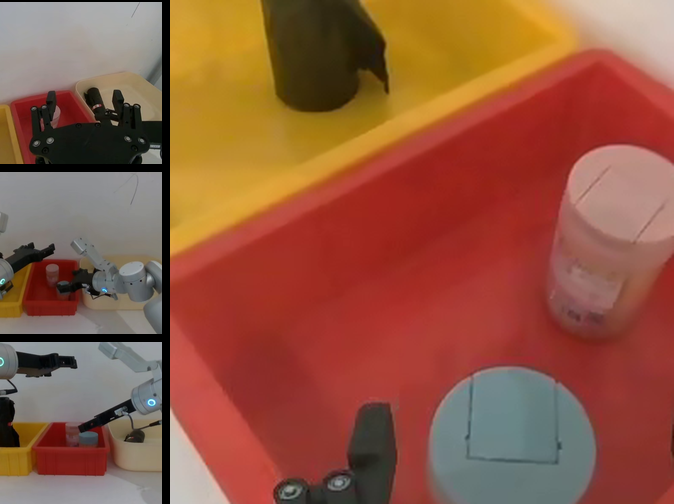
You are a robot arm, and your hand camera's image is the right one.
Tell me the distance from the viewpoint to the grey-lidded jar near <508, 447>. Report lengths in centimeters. Roughly 19cm.
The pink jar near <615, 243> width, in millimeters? It's about 46mm across.
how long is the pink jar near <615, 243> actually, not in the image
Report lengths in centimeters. 9cm or so.
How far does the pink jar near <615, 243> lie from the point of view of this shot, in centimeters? 25cm from the camera.
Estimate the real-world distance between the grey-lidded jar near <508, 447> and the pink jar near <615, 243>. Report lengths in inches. 4in
